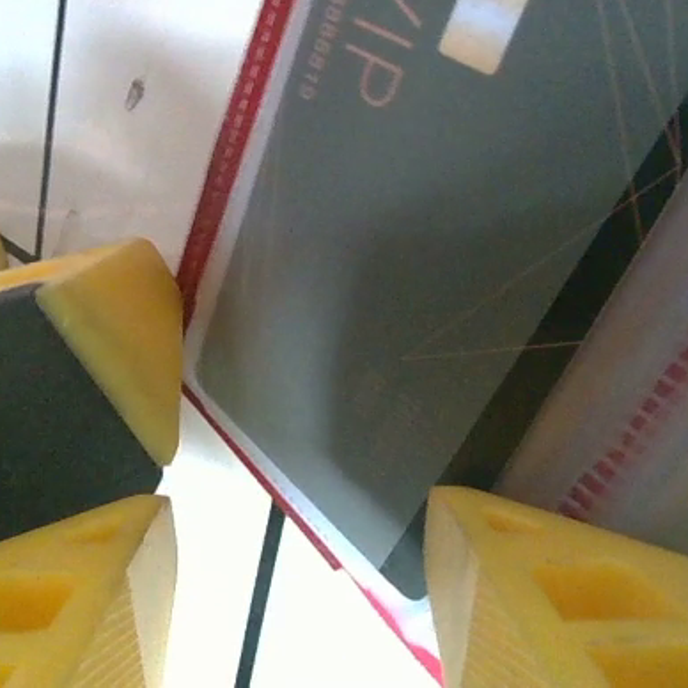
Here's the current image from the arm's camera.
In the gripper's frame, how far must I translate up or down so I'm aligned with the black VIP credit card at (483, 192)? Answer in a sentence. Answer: Move the gripper 4.2 centimeters up.
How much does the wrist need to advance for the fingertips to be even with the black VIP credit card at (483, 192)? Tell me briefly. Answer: Estimated 1.5 centimeters.
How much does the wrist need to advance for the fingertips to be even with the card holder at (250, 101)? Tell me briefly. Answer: Estimated 4.9 centimeters.
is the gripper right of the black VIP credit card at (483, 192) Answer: no
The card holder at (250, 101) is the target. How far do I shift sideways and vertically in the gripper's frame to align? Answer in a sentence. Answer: It's 0.8 centimeters to the left and 4.5 centimeters up in the gripper's frame.
